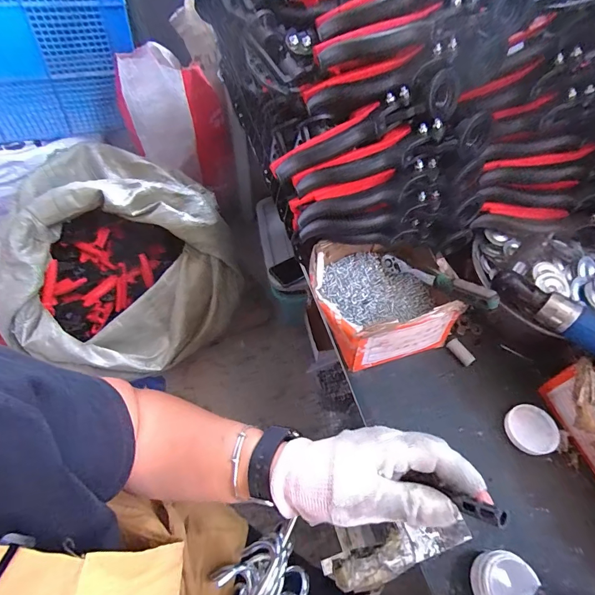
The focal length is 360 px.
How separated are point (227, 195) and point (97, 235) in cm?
42.0

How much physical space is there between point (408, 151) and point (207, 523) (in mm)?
480

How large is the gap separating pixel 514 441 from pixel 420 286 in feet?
0.644

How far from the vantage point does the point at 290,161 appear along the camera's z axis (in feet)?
1.247

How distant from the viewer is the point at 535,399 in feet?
1.321

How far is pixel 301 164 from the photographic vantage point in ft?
1.249

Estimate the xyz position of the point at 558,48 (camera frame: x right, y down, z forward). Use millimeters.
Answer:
(266, -254, 363)

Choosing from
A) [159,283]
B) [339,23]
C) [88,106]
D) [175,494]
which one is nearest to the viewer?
[175,494]

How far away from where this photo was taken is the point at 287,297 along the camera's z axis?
91.8 cm

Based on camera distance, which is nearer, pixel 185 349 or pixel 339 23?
pixel 339 23

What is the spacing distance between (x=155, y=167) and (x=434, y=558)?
86.4 centimetres

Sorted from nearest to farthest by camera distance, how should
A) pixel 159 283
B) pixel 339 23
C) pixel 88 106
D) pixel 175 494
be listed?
1. pixel 175 494
2. pixel 339 23
3. pixel 159 283
4. pixel 88 106

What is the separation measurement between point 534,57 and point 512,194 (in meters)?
0.137

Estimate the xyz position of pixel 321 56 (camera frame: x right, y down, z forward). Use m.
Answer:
(0.025, -0.247, 0.367)

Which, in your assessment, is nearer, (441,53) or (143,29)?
(441,53)

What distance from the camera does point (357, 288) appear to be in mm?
450

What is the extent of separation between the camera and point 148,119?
87.0 centimetres

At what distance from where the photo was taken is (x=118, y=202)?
0.728 m

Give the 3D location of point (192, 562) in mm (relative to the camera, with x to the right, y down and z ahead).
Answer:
(-114, 289, 394)

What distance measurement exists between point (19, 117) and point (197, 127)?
385 millimetres

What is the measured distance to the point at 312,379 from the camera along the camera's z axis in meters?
0.965

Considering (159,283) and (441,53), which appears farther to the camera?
(159,283)

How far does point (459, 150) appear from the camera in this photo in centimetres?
36.1
